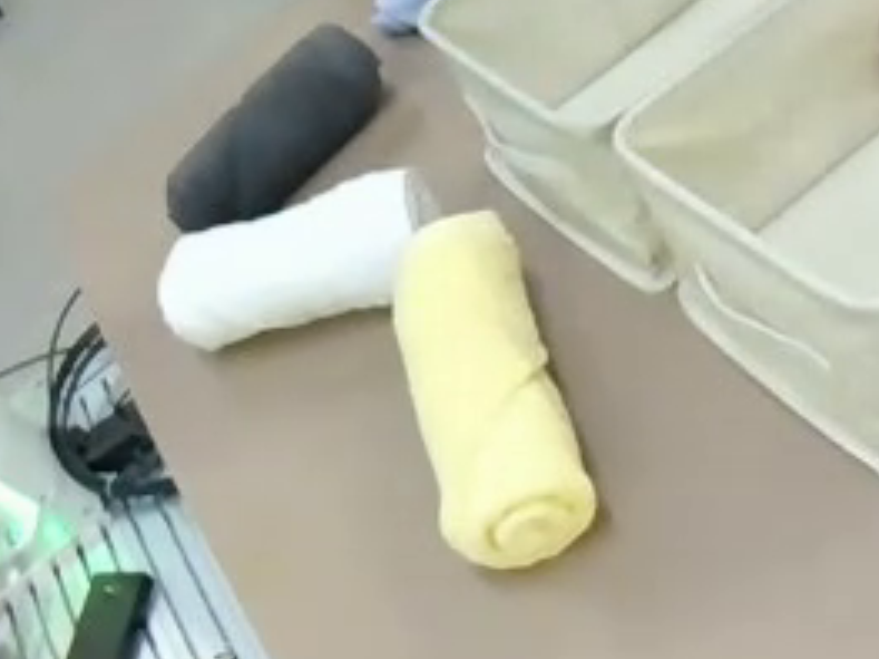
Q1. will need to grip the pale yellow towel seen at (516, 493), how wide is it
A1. I'd estimate 76mm.

